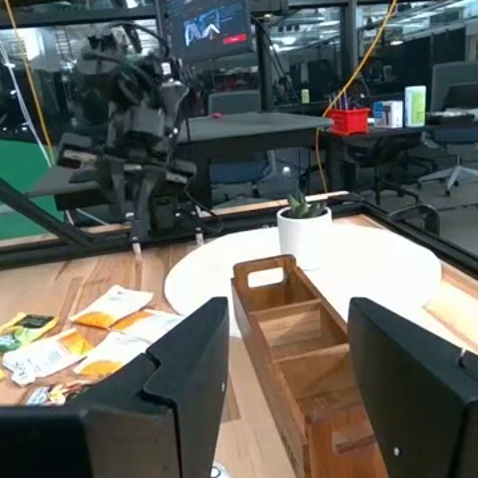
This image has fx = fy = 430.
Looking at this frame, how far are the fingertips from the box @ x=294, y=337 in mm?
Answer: 309mm
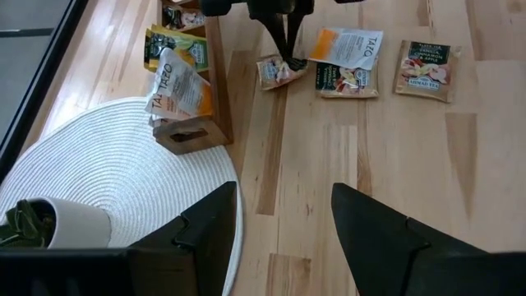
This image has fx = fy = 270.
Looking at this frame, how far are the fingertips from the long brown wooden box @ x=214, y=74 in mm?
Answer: 254mm
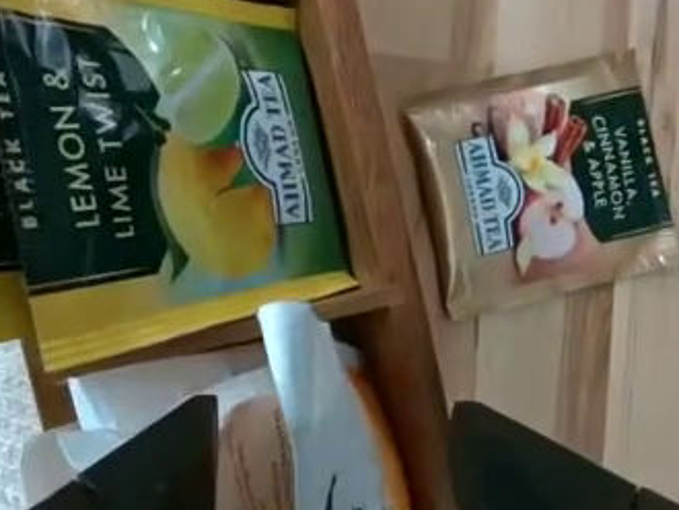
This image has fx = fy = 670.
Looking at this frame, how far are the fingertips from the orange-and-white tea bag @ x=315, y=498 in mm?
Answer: 14mm
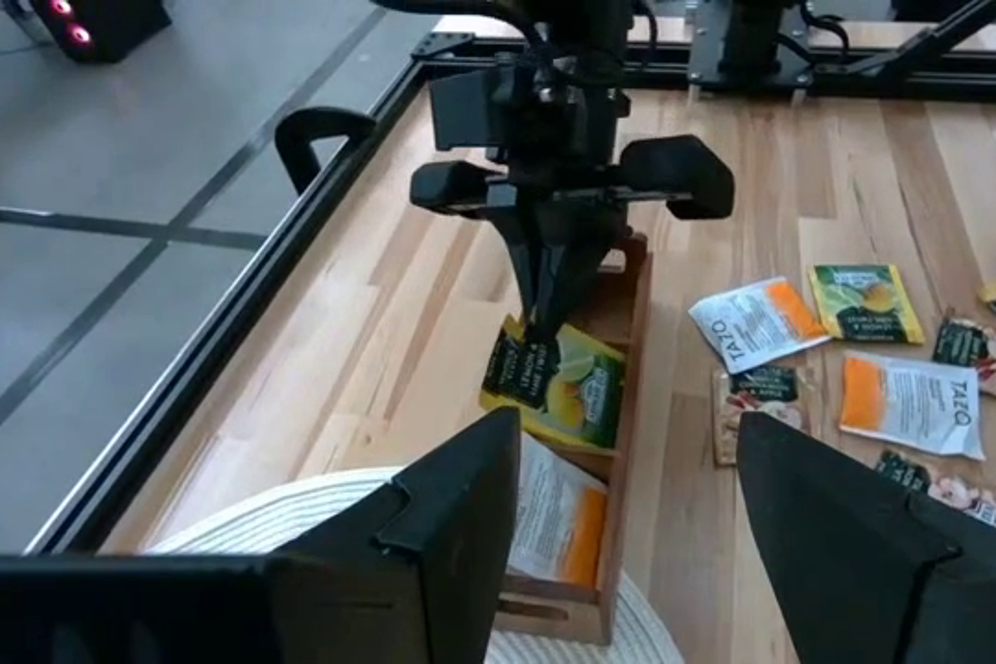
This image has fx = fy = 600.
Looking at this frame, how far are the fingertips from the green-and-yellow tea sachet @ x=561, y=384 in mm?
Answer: 232mm
